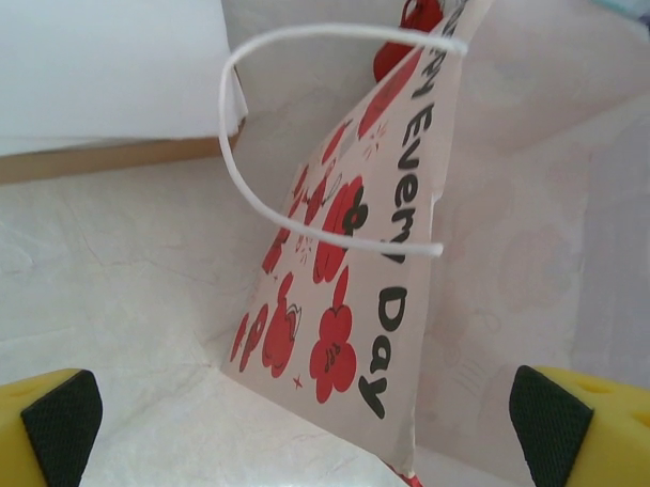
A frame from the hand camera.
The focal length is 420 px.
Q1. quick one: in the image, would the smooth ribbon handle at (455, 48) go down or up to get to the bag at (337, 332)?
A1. down

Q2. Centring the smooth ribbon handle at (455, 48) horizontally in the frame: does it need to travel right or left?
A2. left

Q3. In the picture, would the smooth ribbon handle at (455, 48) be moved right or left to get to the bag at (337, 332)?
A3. left

